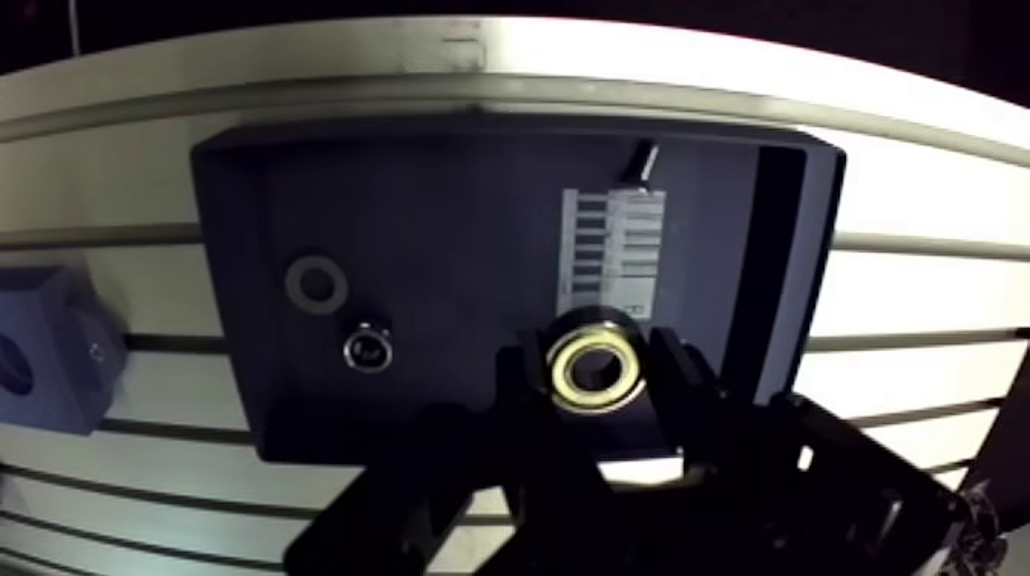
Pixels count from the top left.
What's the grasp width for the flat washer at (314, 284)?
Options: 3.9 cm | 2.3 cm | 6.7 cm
2.3 cm
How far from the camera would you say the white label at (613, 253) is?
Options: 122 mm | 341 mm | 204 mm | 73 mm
204 mm
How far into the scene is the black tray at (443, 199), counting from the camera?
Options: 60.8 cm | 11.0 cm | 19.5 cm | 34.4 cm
19.5 cm
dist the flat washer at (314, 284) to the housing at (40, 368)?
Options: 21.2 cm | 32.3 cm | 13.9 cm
13.9 cm
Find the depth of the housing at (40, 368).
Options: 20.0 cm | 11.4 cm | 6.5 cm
20.0 cm
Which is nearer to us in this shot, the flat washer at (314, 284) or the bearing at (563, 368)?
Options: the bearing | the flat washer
the bearing
